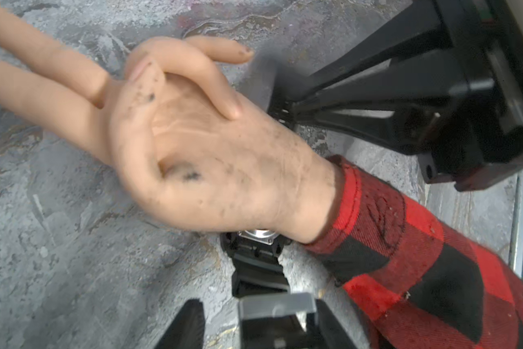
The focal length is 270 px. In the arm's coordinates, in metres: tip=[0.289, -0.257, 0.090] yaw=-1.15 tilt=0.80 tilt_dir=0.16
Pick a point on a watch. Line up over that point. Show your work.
Watch: at (257, 251)
Spot straight below the gripper: (255, 316)
Error right in the picture: about 0.011 m
Error up in the picture: about 0.020 m
Picture right, in the arm's axes = (cos(yaw), sin(yaw)) = (cos(-1.15), sin(-1.15)) = (0.408, -0.913)
Picture up, in the arm's axes = (-sin(yaw), cos(yaw)) = (0.913, 0.408)
Move = error right * picture right + error up * picture up = 0.011 * (0.408, -0.913) + 0.020 * (0.913, 0.408) = (0.023, -0.002) m
Goal = tip + move = (0.289, -0.257) + (0.023, -0.002) = (0.312, -0.259) m
Length of the move = sqrt(0.023^2 + (-0.002)^2) = 0.023 m
Lined up to begin with (within 0.02 m)? 0.023 >= 0.02, so no
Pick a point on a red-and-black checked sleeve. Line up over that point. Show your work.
Red-and-black checked sleeve: at (441, 268)
Spot straight below the gripper: (255, 316)
Error right in the picture: about 0.114 m
Error up in the picture: about 0.012 m
Picture right, in the arm's axes = (cos(yaw), sin(yaw)) = (cos(-1.15), sin(-1.15)) = (0.408, -0.913)
Picture up, in the arm's axes = (-sin(yaw), cos(yaw)) = (0.913, 0.408)
Move = error right * picture right + error up * picture up = 0.114 * (0.408, -0.913) + 0.012 * (0.913, 0.408) = (0.057, -0.099) m
Goal = tip + move = (0.289, -0.257) + (0.057, -0.099) = (0.346, -0.356) m
Length of the move = sqrt(0.057^2 + (-0.099)^2) = 0.114 m
Lined up to begin with (within 0.02 m)? 0.114 >= 0.02, so no
